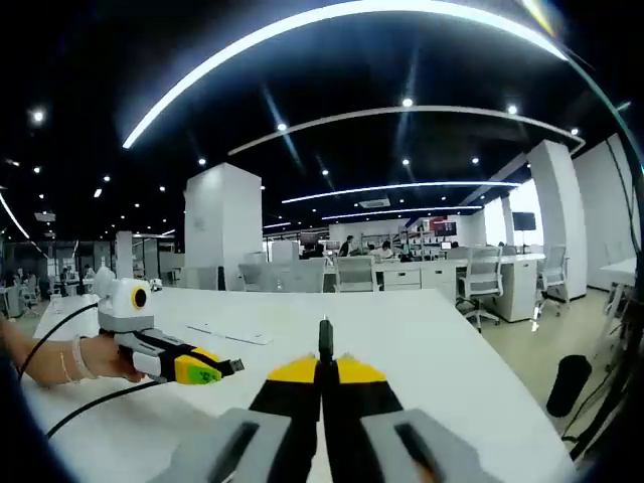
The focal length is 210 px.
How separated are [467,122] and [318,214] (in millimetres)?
3849

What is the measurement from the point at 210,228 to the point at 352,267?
2201mm

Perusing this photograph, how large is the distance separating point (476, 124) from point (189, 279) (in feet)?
14.70

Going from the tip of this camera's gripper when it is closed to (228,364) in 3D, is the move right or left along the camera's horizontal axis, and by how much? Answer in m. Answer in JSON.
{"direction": "left", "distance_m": 0.105}

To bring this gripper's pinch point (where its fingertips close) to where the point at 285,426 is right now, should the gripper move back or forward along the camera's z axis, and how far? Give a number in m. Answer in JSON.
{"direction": "back", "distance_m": 0.077}

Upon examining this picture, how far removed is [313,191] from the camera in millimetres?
5246

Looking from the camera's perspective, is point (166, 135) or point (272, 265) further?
point (166, 135)

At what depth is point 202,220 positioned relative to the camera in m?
2.93

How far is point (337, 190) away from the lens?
493.9 centimetres

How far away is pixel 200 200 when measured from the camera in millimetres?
2943

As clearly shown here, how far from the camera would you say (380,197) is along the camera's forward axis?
4.93 m

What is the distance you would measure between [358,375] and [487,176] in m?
6.09

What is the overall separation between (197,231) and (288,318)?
10.185 feet

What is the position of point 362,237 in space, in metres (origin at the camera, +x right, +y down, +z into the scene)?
(0.911, -0.457, 5.019)

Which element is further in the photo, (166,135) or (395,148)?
(395,148)

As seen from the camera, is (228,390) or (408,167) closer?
(228,390)

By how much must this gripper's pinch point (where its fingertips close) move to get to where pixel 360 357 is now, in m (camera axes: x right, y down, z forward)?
(0.051, 0.119, 0.207)

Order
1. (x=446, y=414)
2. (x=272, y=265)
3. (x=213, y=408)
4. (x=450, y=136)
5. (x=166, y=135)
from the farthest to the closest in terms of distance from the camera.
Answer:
(x=450, y=136) > (x=166, y=135) > (x=272, y=265) > (x=213, y=408) > (x=446, y=414)

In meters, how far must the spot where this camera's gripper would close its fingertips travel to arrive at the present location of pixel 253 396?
0.19

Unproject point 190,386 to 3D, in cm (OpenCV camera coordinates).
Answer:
(-19.7, 19.1, 22.1)

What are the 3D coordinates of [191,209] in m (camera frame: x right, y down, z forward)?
(-2.250, -0.800, 3.011)

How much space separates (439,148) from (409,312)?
3.93m

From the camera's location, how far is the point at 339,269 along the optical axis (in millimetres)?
2251

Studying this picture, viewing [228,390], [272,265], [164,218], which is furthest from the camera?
[164,218]

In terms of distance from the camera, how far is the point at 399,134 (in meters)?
2.95

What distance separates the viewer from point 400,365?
0.28m

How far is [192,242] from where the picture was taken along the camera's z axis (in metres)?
3.01
